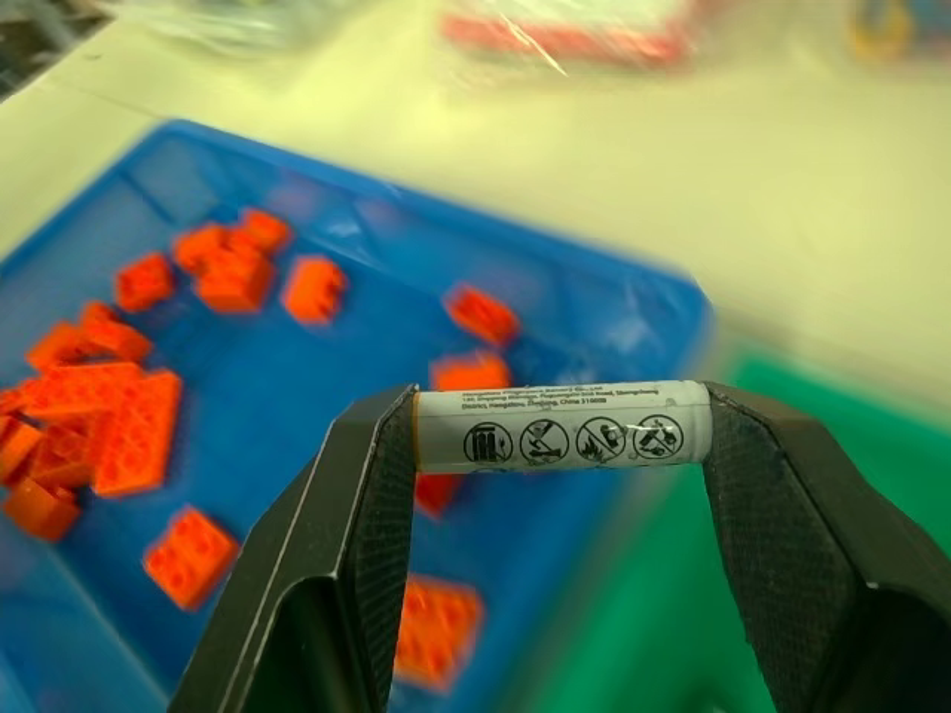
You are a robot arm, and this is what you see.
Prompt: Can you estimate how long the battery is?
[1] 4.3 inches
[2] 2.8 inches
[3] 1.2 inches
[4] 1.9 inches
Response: [4]

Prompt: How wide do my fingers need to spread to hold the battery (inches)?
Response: 0.5 inches

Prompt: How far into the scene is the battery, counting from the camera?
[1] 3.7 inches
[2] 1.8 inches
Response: [1]

